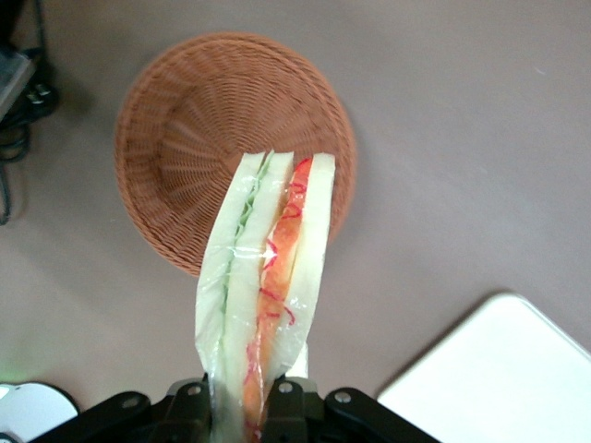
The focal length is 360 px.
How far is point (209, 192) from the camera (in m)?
0.469
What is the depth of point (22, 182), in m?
0.521
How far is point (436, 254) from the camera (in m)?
0.465
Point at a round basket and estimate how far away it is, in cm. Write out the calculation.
Position in the image: (224, 96)
Opposite edges: (117, 178), (345, 116)
Size in pixels = sqrt((345 - 117)^2 + (178 - 116)^2) = 236 px
Physical size: about 28.6 cm
Depth = focal length * physical size / size in pixels = 360 * 28.6 / 236 = 43.6 cm
